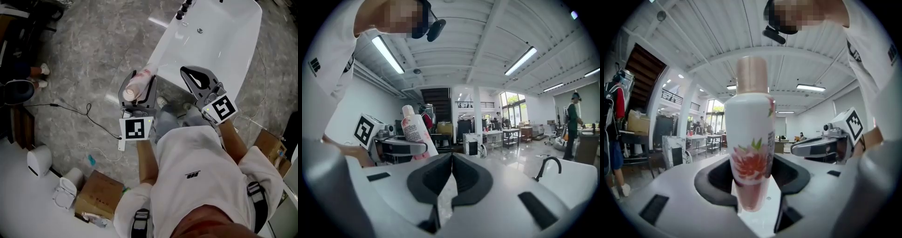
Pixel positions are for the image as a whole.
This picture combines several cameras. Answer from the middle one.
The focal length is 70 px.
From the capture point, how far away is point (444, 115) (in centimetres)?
417.2

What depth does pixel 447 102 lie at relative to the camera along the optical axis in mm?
3624

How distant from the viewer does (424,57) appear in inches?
56.16

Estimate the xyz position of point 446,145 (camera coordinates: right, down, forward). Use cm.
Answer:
(-21.5, 100.9, 261.2)

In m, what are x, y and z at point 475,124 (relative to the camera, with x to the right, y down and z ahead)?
(0.924, 0.192, 2.580)

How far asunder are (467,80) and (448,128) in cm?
191.2

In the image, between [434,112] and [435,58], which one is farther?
[434,112]

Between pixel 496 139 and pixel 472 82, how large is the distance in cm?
267.5

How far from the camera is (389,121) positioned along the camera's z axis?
244.3 centimetres

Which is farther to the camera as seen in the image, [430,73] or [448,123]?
[448,123]

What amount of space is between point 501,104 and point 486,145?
13.146ft

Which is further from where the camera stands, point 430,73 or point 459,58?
point 430,73

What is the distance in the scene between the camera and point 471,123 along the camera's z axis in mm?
2966

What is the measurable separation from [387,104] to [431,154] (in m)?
3.479

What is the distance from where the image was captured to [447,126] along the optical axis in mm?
2499

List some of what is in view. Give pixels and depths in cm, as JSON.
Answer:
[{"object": "bottle", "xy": [412, 127], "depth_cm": 17.0}]

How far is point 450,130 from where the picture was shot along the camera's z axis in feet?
8.244

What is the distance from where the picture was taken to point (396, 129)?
107.59 inches
